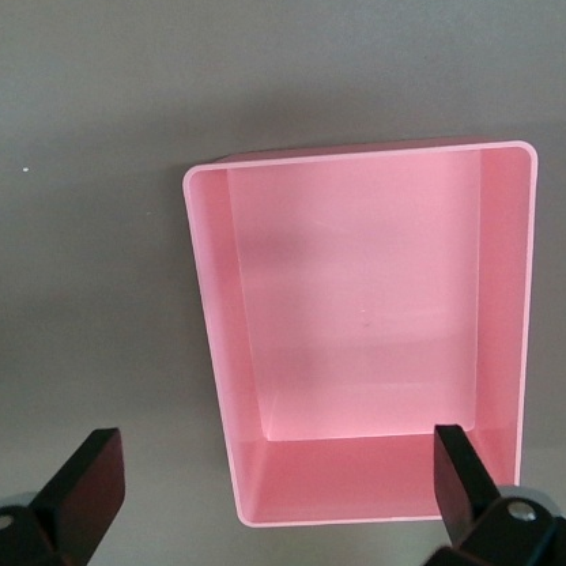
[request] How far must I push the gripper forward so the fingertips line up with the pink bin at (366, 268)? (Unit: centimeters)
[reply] ~32.0 cm
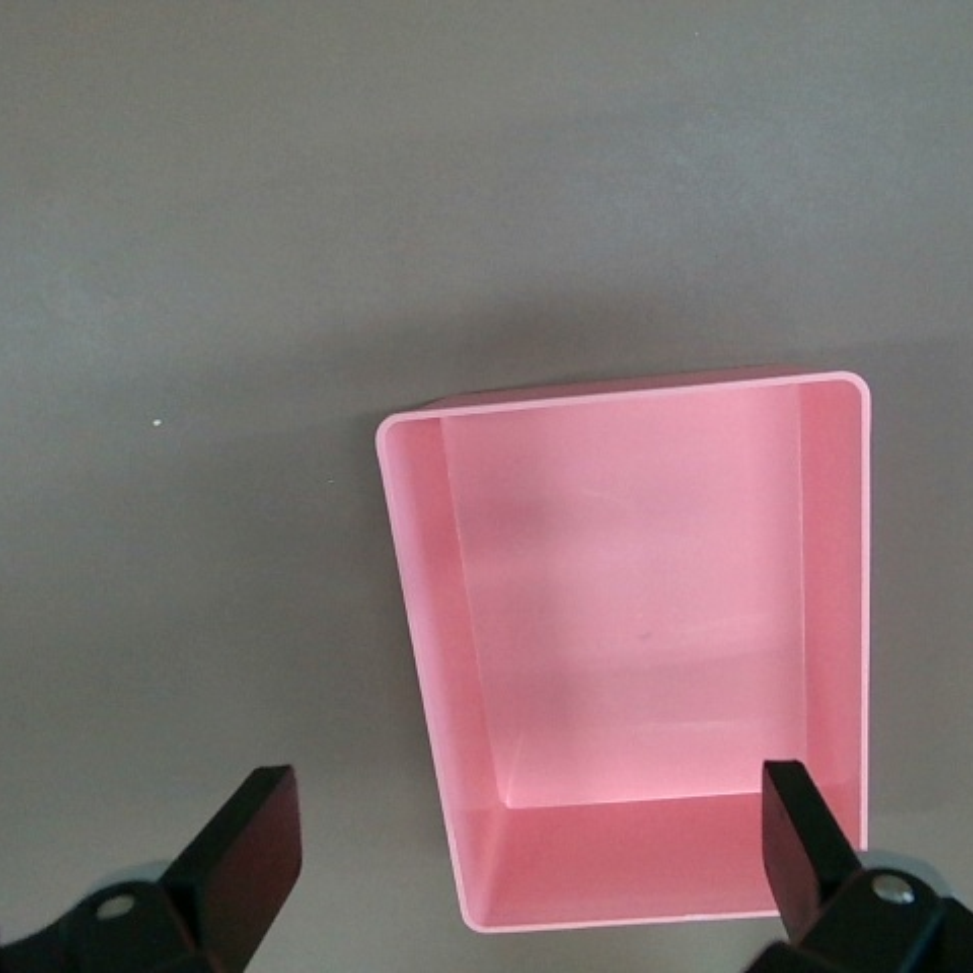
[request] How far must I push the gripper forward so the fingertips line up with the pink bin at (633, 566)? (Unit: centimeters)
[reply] ~34.1 cm
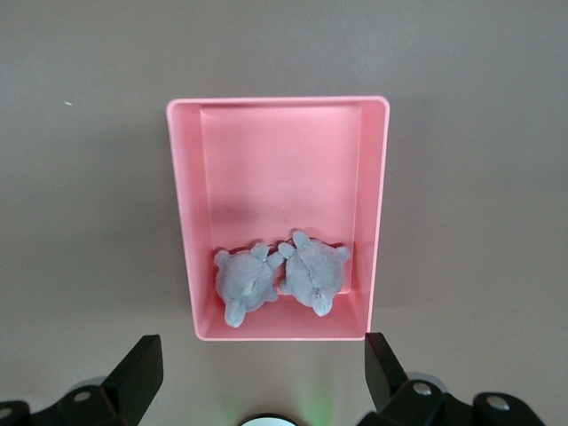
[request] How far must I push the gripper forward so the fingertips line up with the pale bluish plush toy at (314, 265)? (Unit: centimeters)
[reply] ~31.1 cm
